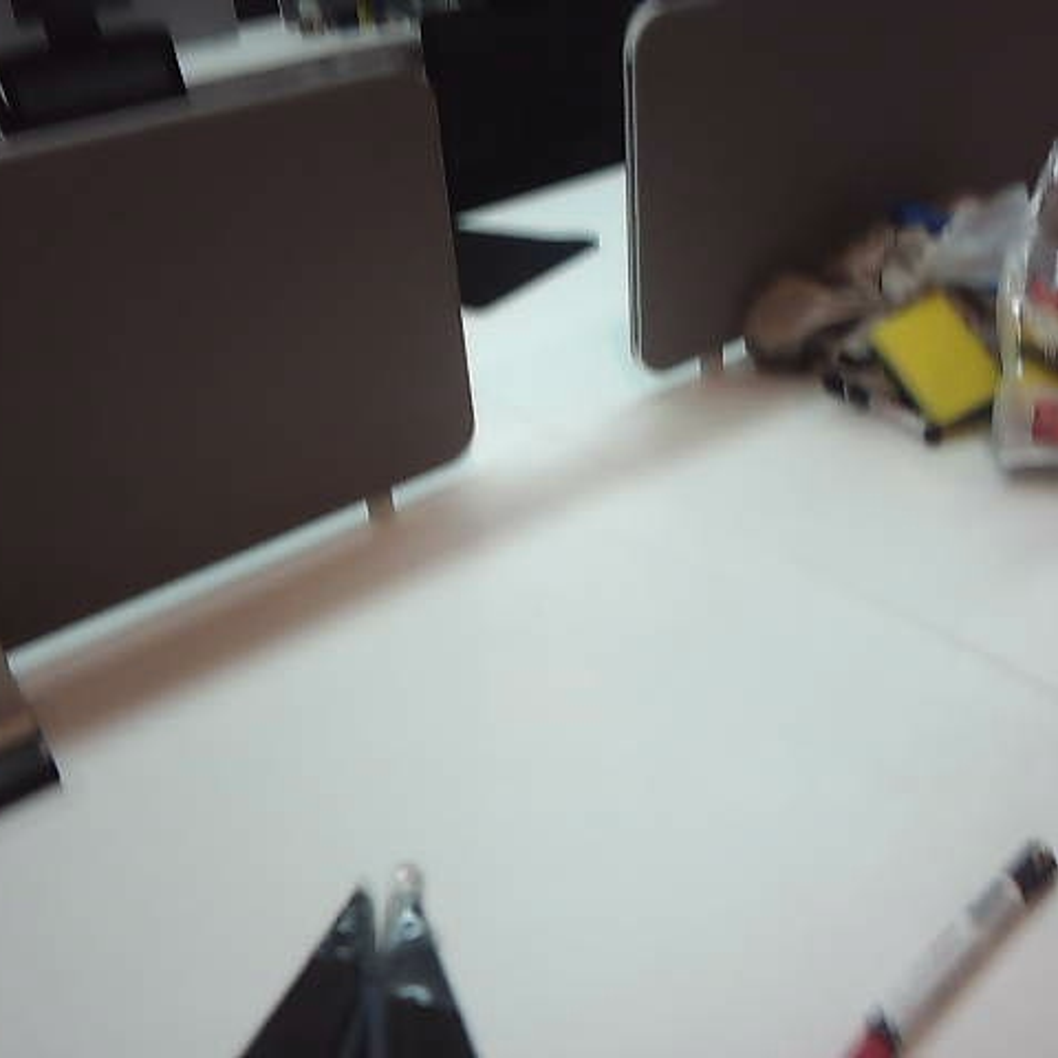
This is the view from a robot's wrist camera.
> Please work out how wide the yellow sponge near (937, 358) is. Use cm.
Roughly 7.7 cm.
